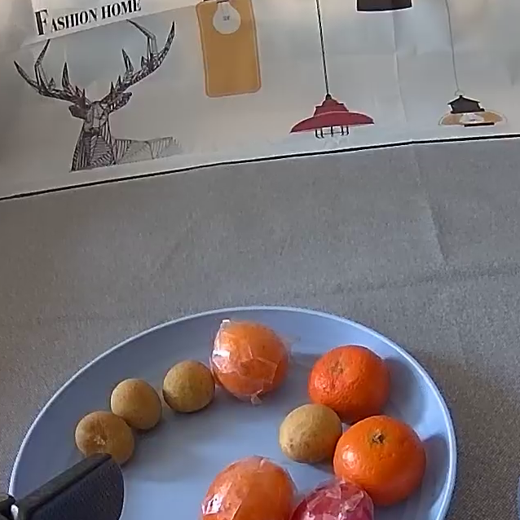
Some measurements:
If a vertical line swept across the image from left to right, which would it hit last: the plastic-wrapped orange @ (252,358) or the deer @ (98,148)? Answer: the plastic-wrapped orange
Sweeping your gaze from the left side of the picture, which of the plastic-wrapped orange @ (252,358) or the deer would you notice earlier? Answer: the deer
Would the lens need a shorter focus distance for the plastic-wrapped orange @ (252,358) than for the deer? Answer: yes
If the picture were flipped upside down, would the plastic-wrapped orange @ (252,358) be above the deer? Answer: yes
